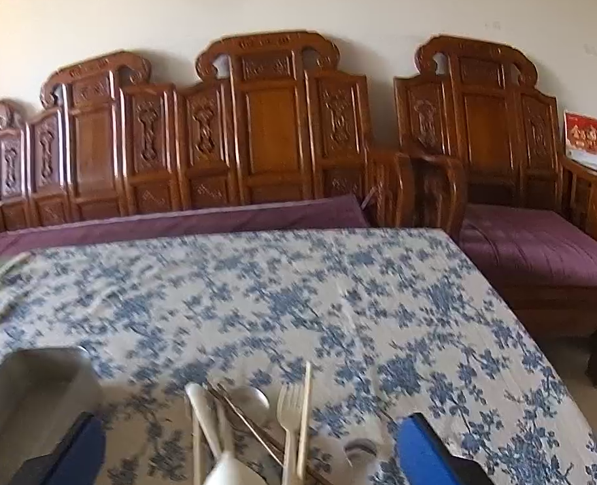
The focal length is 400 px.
Tell me the distance between the camera and the fork at column 292, row 427. A rough figure will do. Use a full sentence.
The z-distance from the camera to the fork at column 292, row 427 is 34 cm.

How far does the tray at column 18, row 419 lie from the point of view of this shot? A rough figure will do. Use a full sentence.
From the look of it, the tray at column 18, row 419 is 33 cm from the camera.

How far back from the lens is pixel column 449, row 17? A rough figure will do. Use a full sentence.
In this image, the depth of pixel column 449, row 17 is roughly 133 cm.

depth of pixel column 45, row 281
A rough figure will do. Use a full sentence.
The camera sees pixel column 45, row 281 at a depth of 67 cm.

